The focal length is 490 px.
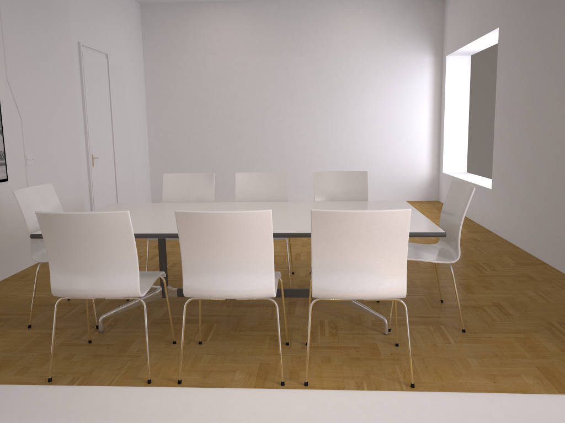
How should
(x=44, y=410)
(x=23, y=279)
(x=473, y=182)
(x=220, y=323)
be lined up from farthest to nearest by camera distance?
(x=473, y=182), (x=23, y=279), (x=220, y=323), (x=44, y=410)

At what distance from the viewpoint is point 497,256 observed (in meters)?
4.90

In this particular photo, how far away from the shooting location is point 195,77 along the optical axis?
8.61m

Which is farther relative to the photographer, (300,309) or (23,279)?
(23,279)

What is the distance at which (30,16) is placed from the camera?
4895 millimetres

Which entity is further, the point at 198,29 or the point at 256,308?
the point at 198,29

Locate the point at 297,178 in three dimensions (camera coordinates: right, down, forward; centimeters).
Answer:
(27, -40, 877)

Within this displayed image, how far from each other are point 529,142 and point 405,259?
3.33 meters

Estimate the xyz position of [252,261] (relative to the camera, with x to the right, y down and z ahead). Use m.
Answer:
(-0.15, 0.30, 2.45)

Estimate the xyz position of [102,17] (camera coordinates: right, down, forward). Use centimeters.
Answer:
(-256, -263, 698)

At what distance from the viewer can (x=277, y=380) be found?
8.42 feet

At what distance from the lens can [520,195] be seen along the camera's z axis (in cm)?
522

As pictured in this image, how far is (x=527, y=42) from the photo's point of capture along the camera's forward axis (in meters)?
5.03

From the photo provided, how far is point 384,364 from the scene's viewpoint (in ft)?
8.92

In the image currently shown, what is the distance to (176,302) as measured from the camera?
12.4 ft

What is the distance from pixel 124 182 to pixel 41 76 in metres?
2.81

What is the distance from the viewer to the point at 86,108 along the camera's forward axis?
21.0 ft

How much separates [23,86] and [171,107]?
402cm

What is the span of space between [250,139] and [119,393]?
26.3 feet

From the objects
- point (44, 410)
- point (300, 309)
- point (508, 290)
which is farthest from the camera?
point (508, 290)

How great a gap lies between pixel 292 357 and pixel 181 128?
21.7 ft

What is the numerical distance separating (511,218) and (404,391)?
17.0ft
